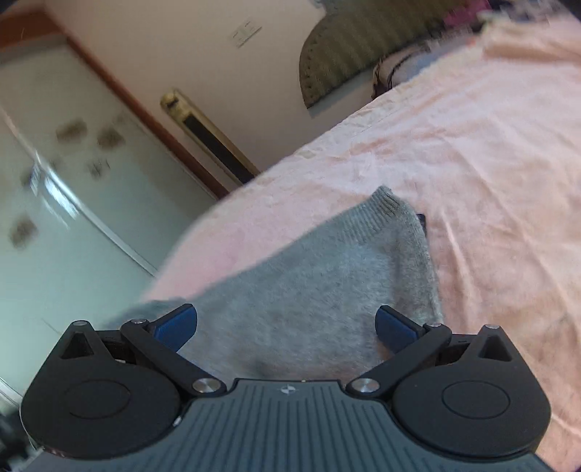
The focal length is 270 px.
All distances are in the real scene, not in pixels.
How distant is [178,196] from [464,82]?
1.377 m

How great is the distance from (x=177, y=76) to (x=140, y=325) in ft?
5.104

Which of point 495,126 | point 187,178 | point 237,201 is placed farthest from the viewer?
point 187,178

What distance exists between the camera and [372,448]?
0.125 ft

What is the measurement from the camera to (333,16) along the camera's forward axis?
2.910ft

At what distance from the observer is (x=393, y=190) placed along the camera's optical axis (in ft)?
0.819

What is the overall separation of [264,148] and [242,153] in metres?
0.162

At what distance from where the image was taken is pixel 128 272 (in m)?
0.924

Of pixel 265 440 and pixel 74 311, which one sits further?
pixel 74 311

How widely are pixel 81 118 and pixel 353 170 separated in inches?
56.79

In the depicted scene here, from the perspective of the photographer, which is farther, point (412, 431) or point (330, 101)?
point (330, 101)

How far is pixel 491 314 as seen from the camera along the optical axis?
0.108 meters

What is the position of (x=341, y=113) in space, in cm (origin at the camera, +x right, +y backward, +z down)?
(26.4, -122.0, -64.8)

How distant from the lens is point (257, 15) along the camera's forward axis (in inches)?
37.43

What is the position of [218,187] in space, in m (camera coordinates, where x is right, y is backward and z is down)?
(-0.424, -1.590, -0.341)

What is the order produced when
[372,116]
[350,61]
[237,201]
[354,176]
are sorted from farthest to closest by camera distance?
1. [350,61]
2. [237,201]
3. [372,116]
4. [354,176]

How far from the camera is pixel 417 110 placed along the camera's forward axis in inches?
12.91

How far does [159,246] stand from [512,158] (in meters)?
1.244

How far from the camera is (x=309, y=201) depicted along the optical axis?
1.221 feet

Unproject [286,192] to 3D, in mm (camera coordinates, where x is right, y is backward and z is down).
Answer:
(-3, -466, -90)

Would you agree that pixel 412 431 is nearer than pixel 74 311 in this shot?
Yes

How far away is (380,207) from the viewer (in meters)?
0.223

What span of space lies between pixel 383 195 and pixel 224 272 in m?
0.271
